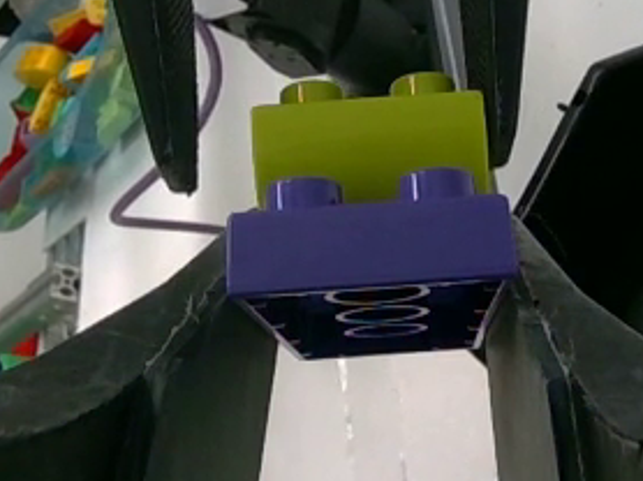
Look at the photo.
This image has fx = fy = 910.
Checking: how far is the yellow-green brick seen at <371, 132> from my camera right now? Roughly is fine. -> 12 cm
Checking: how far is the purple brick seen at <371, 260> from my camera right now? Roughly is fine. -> 10 cm
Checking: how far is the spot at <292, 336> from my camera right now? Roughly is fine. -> 13 cm
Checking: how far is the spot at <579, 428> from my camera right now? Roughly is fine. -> 7 cm
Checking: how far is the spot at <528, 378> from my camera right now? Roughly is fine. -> 9 cm
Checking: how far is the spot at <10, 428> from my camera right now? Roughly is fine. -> 7 cm
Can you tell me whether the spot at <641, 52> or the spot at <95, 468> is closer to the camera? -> the spot at <95, 468>
